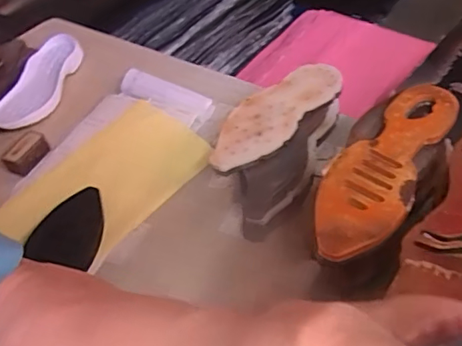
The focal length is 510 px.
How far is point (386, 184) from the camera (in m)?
0.612
